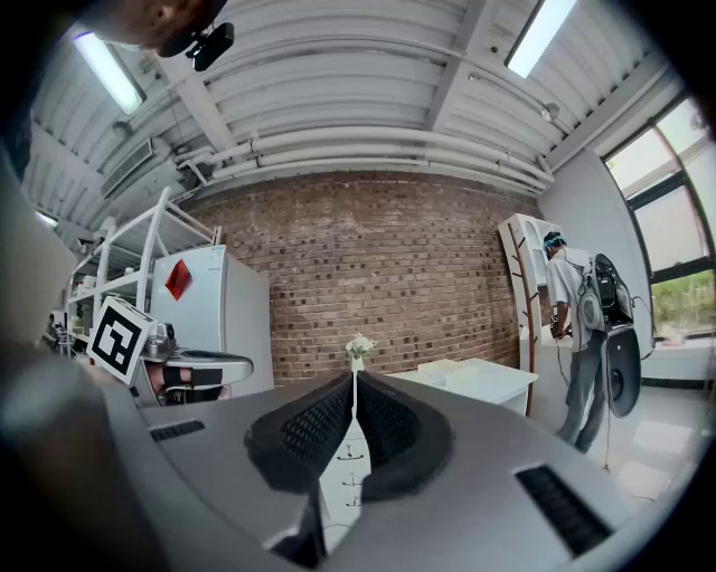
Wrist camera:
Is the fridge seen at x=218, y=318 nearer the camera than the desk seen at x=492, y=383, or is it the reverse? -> fridge
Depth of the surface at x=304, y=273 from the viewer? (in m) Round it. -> 1.2
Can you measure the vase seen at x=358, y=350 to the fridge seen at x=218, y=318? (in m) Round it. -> 0.7
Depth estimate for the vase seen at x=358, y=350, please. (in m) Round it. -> 0.9
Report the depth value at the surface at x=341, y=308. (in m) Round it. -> 1.2
